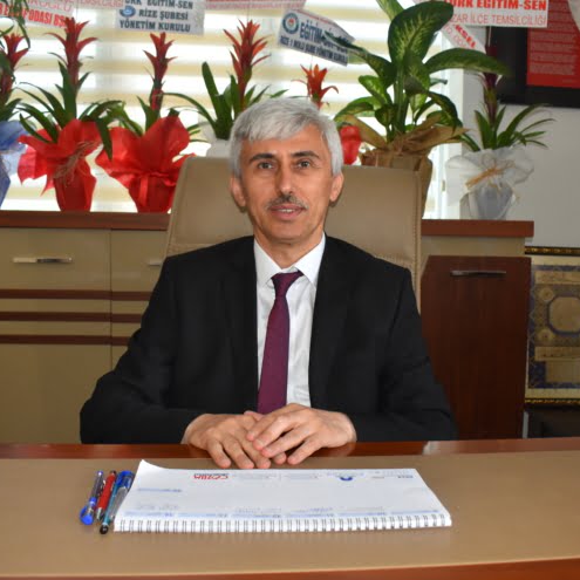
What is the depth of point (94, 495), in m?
0.796
